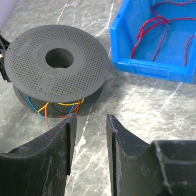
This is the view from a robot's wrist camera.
**nearest to the jaws — the blue bin located at (150,67) or the spool located at (58,61)? Tell me briefly.**
the blue bin

